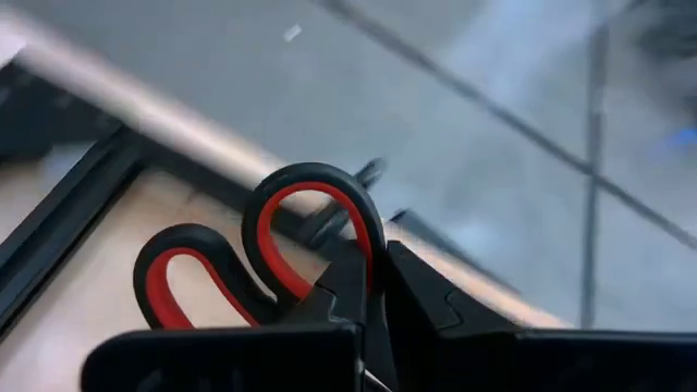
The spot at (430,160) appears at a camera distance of 1.41 m.
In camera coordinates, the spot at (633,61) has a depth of 2.41 m.
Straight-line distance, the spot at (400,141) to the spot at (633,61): 2.16 m.
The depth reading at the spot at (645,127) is 2.16 m.
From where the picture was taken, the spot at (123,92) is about 0.21 m away.
